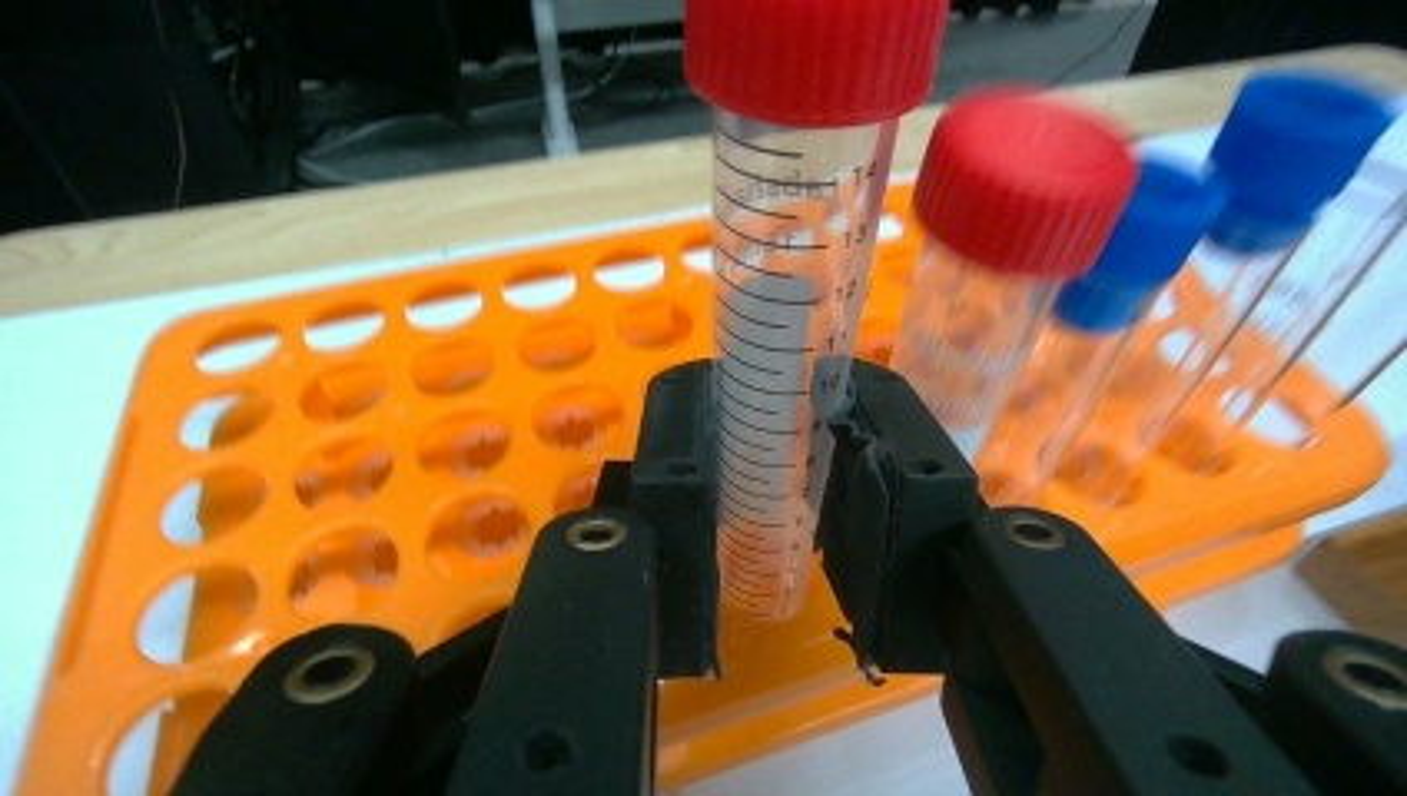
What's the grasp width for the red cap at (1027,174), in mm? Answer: approx. 19 millimeters
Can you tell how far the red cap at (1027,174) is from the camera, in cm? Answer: approx. 6.8 centimeters
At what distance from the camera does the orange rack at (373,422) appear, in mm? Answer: approx. 144 millimeters
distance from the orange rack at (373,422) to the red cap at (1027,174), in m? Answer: approx. 0.126 meters
